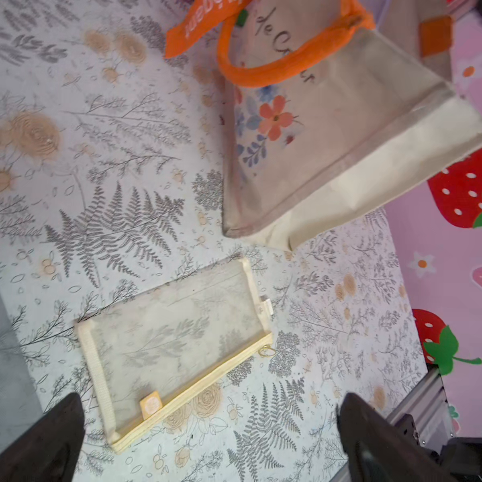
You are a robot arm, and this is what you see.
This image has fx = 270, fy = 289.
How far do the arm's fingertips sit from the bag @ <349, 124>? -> The bag @ <349, 124> is 236 millimetres away.
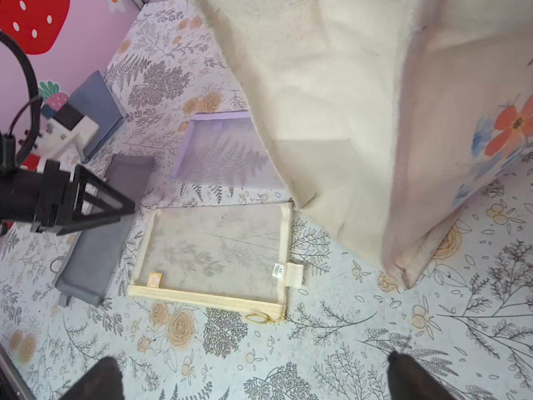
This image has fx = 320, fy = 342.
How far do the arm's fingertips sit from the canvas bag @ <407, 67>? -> The canvas bag @ <407, 67> is 129 millimetres away.
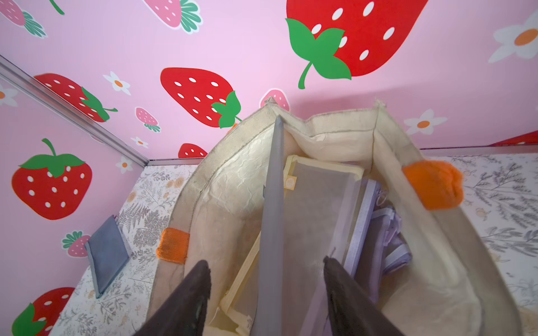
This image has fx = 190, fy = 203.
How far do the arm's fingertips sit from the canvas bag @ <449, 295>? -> The canvas bag @ <449, 295> is 175 millimetres away.
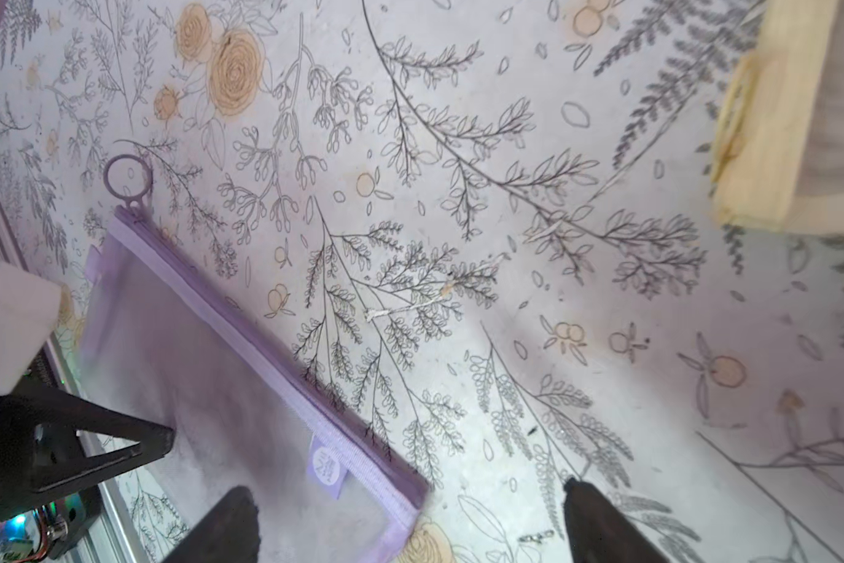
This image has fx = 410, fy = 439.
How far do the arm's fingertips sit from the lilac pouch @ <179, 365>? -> The lilac pouch @ <179, 365> is 186 millimetres away.
